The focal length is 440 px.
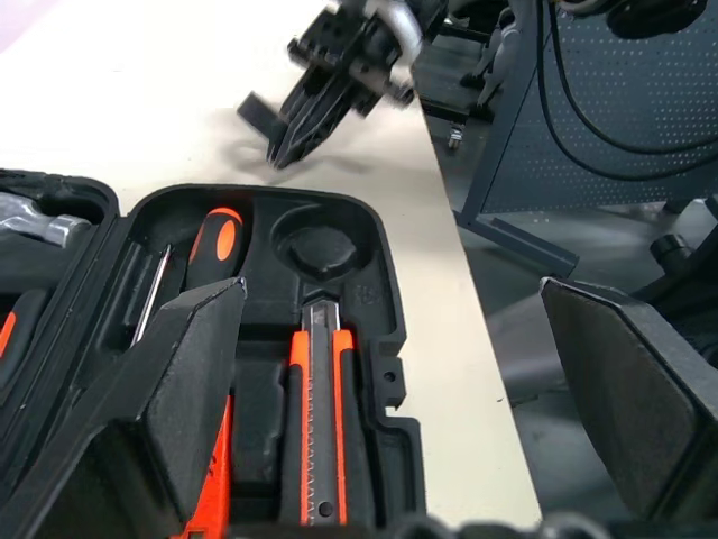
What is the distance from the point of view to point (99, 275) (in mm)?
204

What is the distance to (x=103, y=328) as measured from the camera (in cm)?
19.2

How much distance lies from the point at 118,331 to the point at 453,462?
0.158m

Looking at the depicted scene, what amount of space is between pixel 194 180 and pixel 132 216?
6.2 cm

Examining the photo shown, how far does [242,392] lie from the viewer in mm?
180

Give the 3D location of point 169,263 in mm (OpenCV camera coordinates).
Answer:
(-97, -4, 227)

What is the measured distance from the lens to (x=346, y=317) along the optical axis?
212mm

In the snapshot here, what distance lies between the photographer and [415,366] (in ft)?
0.723

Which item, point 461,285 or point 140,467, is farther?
point 461,285

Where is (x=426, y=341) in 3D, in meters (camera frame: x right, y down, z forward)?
(0.035, 0.037, 0.232)

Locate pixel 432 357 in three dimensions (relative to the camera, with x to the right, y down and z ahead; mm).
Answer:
(37, 44, 225)

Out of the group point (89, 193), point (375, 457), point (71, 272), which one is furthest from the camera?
point (89, 193)

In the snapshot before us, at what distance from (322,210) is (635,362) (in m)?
0.206

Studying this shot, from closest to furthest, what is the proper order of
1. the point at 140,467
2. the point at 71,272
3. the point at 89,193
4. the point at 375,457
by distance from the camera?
the point at 140,467, the point at 375,457, the point at 71,272, the point at 89,193

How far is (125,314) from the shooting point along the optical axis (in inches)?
8.03

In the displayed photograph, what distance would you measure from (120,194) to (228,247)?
0.307 feet

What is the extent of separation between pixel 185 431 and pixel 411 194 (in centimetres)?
26.6

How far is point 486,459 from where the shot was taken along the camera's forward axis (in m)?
0.192

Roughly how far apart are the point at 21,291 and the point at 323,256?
14.2 centimetres

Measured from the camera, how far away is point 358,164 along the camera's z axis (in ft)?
1.087

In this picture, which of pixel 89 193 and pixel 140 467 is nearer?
pixel 140 467

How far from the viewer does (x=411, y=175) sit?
0.331 metres

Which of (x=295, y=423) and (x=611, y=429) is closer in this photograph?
(x=611, y=429)
